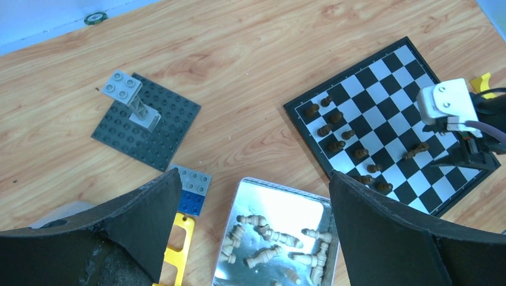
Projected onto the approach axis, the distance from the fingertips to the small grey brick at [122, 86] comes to 156 millimetres.
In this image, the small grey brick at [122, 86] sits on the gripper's left.
